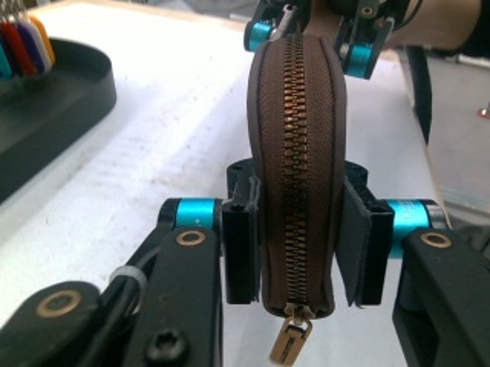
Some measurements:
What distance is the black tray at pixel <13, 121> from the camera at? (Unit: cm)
around 26.6 cm
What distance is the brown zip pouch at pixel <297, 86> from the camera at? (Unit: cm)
around 8.7 cm
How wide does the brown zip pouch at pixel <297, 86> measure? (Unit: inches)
around 0.9 in
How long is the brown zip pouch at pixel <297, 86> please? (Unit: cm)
around 8.4 cm
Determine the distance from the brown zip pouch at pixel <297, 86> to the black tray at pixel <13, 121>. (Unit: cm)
around 27.8 cm
